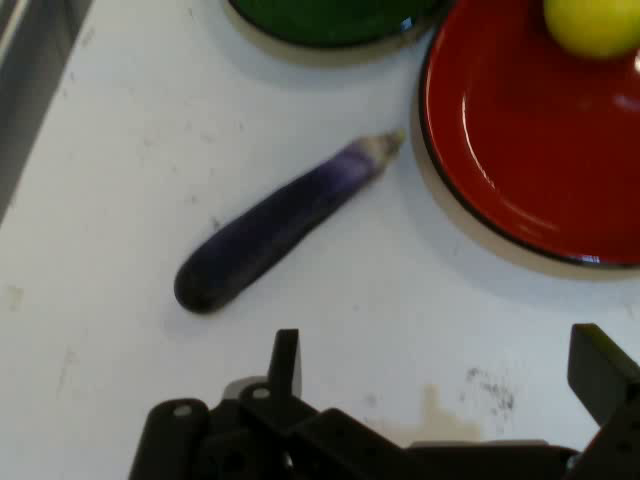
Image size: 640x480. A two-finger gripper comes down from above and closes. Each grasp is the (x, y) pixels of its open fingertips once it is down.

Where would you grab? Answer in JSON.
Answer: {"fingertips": [[256, 189], [318, 256]]}

